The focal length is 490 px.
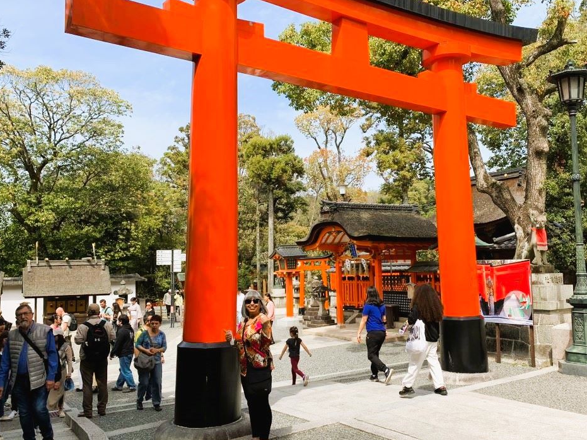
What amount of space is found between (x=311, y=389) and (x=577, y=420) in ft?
12.5

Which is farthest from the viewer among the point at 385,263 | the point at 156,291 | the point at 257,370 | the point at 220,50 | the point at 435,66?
the point at 156,291

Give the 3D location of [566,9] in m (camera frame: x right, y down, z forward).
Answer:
(5.74, -4.43, 10.13)

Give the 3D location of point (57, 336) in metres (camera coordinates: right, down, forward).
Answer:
(-3.56, 1.76, 7.57)

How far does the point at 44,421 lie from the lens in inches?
211

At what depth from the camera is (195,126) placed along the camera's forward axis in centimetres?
562

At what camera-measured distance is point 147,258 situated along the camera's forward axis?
34403 mm

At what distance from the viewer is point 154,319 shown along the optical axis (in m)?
7.44

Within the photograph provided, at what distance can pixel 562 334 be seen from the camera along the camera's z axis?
325 inches

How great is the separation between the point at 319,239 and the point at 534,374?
1126 cm

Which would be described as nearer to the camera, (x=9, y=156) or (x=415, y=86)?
(x=415, y=86)

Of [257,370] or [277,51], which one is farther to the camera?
[277,51]

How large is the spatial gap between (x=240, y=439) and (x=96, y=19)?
4.58m

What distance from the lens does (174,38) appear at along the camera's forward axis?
5551 mm

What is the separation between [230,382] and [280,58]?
4046mm

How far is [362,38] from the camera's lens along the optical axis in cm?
739

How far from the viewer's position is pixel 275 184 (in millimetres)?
34614

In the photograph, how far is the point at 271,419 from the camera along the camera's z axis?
4993mm

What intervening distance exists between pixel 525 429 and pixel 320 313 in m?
14.3

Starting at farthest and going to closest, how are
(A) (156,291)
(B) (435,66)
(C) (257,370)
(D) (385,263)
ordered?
(A) (156,291) → (D) (385,263) → (B) (435,66) → (C) (257,370)

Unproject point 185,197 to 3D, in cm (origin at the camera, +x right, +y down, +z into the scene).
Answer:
(-797, -165, 3659)

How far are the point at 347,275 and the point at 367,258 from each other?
2.19 metres

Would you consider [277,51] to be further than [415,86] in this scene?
No
